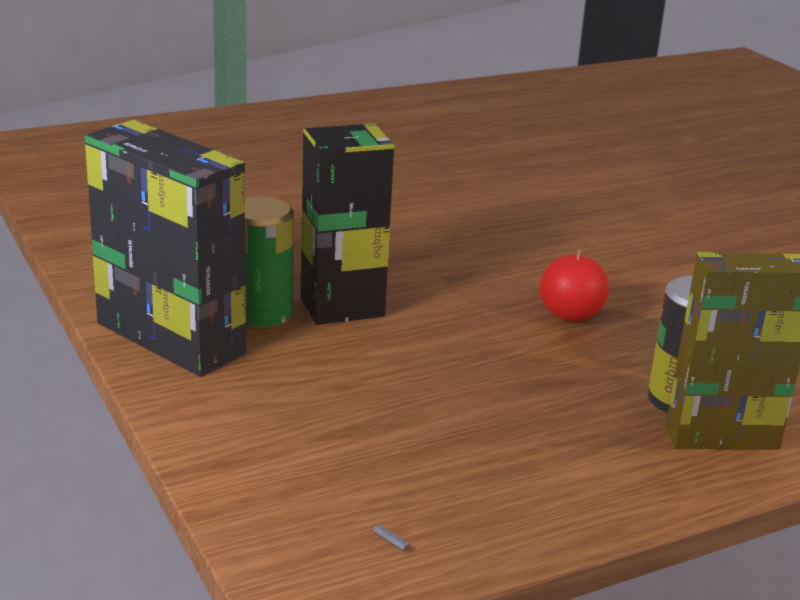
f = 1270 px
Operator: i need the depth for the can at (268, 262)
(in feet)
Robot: 4.1 feet.
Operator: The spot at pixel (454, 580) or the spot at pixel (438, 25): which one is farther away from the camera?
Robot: The spot at pixel (438, 25).
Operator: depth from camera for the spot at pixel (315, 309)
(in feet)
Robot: 4.3 feet.
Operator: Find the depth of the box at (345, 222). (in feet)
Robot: 4.1 feet.
